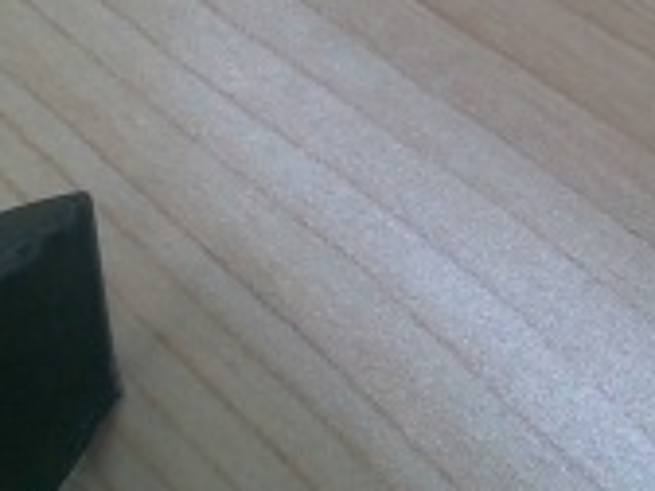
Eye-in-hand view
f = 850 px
Query: Roughly how much farther back than pixel (56, 372) is pixel (228, 438)?
[A] 0.02 meters
[B] 0.04 meters
Result: A
Query: please estimate depth for pixel (259, 188)
[A] 0.07 meters
[B] 0.16 meters
[C] 0.11 meters
[D] 0.05 meters
Result: C
Query: What is the distance between the camera and pixel (621, 91)?
[A] 0.11 meters
[B] 0.05 meters
Result: A
Query: Let me check the distance from pixel (259, 188) to pixel (169, 33).
[A] 0.03 meters
[B] 0.09 meters
[C] 0.05 meters
Result: A
Query: What distance separates pixel (649, 430) from the camera?
[A] 0.27 meters
[B] 0.13 meters
[C] 0.09 meters
[D] 0.19 meters
Result: C
Query: Depth estimate for pixel (169, 33), please.
[A] 0.24 meters
[B] 0.17 meters
[C] 0.12 meters
Result: C
Query: Using depth, how far is pixel (649, 430) from pixel (228, 438)?
[A] 0.09 meters
[B] 0.05 meters
Result: B
Query: How far would I have to move to get from pixel (33, 118) to pixel (56, 372) in a straight line?
[A] 0.05 meters
[B] 0.10 meters
Result: A
